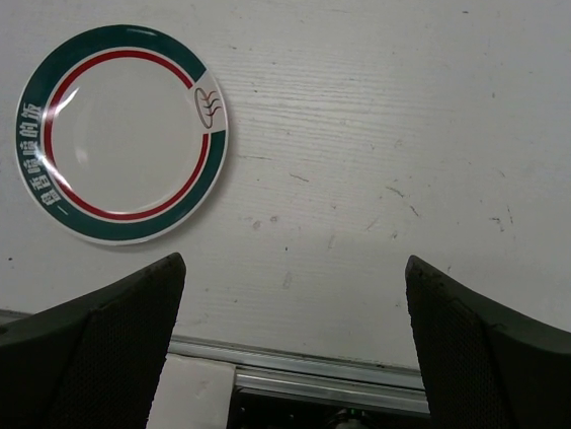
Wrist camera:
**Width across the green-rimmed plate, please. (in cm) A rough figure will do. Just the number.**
18

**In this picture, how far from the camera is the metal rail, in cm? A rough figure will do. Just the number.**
33

